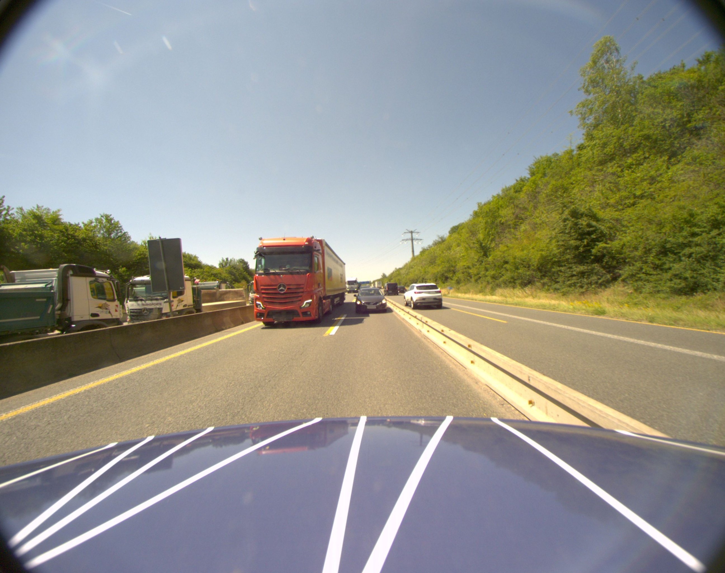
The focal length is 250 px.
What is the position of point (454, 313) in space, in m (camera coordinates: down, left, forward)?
(1.31, -4.95, 13.91)

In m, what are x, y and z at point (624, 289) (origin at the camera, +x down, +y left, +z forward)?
(0.02, -13.22, 12.91)

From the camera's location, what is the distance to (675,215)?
10570 millimetres

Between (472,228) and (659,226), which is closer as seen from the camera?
(659,226)

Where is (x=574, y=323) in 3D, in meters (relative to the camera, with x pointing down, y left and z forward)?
(1.27, -7.82, 9.43)

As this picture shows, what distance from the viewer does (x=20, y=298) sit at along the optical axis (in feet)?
23.9

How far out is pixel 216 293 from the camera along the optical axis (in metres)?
21.3

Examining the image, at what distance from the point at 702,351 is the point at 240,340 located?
11903 mm

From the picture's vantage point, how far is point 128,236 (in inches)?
1463

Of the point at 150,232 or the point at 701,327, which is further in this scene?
the point at 150,232

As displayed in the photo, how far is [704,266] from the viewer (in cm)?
969

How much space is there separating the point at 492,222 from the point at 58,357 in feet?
122

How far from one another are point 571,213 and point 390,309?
1188 centimetres

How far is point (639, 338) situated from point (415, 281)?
54061mm

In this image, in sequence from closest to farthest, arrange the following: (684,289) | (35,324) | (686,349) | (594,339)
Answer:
1. (686,349)
2. (594,339)
3. (35,324)
4. (684,289)

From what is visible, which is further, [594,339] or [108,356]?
[594,339]

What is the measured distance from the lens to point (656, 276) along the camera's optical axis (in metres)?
11.4

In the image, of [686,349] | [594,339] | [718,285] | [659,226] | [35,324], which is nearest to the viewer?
[686,349]

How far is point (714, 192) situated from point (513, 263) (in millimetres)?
10282

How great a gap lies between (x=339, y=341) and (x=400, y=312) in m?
6.02

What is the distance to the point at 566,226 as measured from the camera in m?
14.9

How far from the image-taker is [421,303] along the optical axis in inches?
531

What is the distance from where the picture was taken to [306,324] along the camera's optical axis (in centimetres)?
1167
